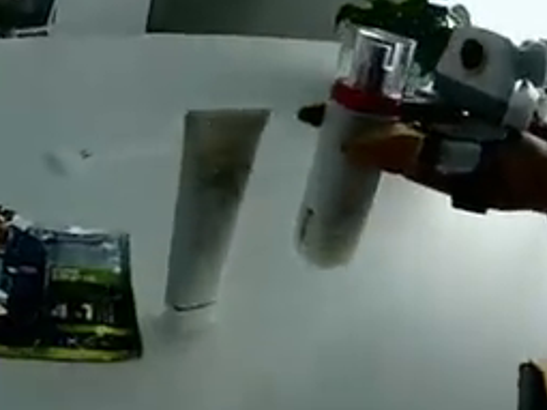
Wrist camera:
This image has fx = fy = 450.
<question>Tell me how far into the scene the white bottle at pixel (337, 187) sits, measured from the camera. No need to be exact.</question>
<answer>The picture puts the white bottle at pixel (337, 187) at a depth of 28 centimetres.</answer>
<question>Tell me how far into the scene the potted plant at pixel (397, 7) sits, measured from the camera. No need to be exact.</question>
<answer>The picture puts the potted plant at pixel (397, 7) at a depth of 103 centimetres.</answer>
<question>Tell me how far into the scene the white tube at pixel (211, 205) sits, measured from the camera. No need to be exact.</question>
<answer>The picture puts the white tube at pixel (211, 205) at a depth of 29 centimetres.</answer>
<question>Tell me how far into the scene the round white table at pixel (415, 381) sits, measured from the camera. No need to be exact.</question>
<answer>The picture puts the round white table at pixel (415, 381) at a depth of 34 centimetres.</answer>
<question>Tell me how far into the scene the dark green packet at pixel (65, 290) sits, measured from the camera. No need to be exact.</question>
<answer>The picture puts the dark green packet at pixel (65, 290) at a depth of 34 centimetres.</answer>
